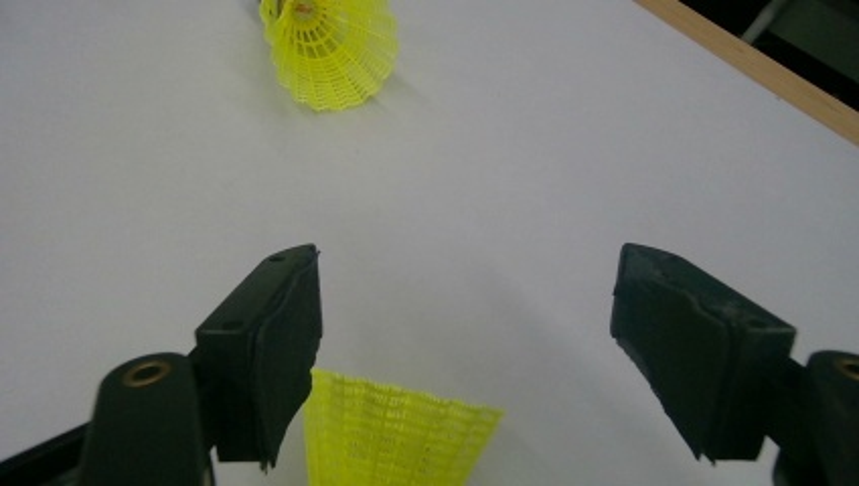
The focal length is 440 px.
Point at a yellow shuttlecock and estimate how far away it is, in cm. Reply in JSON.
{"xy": [329, 35], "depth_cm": 25.1}
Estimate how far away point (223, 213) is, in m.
0.196
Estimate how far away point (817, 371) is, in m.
0.061
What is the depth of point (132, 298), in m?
0.170
